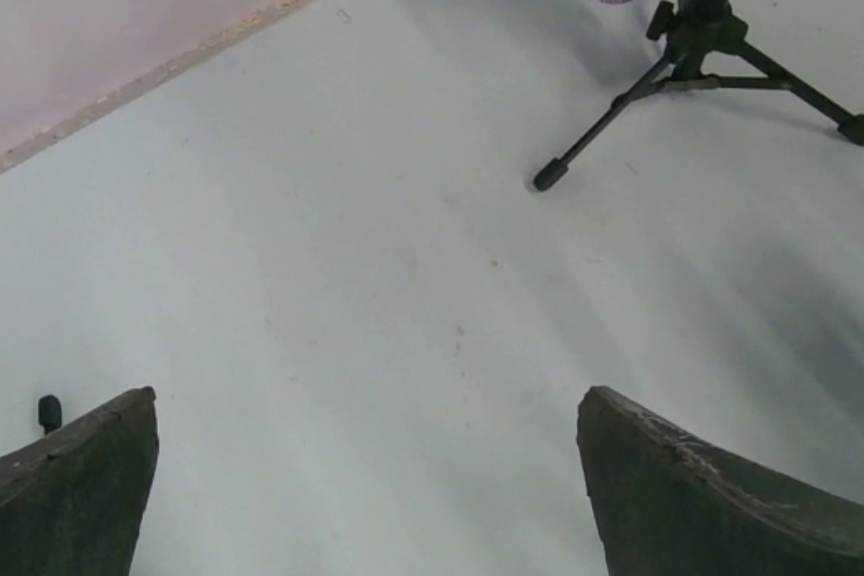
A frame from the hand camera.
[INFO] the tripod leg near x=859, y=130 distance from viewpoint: 41.3 centimetres.
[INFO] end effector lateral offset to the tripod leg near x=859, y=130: Right 28.6 centimetres.
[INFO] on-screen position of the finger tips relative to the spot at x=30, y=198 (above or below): Below.
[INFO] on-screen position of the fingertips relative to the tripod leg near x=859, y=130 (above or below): Below.
